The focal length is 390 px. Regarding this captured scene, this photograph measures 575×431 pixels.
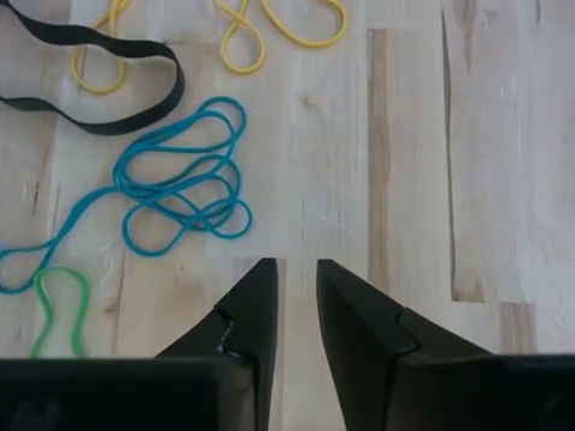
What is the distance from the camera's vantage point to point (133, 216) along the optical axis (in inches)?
8.22

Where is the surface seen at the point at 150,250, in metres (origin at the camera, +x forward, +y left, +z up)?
(0.207, 0.074, -0.019)

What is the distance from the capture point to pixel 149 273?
0.205m

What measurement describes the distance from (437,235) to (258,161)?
0.105 metres

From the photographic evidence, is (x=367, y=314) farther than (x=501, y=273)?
No

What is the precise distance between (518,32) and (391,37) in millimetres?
74

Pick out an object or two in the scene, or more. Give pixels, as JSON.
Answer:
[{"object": "tangled blue band", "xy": [186, 180]}]

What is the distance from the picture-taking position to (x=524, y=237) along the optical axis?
0.214 meters

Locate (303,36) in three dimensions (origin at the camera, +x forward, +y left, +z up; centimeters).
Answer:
(22.6, -0.9, 10.4)

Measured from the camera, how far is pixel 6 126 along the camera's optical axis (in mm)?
213

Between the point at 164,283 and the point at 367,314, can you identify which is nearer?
the point at 367,314

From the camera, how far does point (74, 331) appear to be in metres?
0.199

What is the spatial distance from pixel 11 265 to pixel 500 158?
0.274 m

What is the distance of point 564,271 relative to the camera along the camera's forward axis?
212 millimetres

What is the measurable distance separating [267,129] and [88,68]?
0.111 m

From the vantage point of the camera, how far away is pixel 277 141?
0.713ft

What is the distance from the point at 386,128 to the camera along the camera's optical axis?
0.722ft

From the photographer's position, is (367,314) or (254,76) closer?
(367,314)
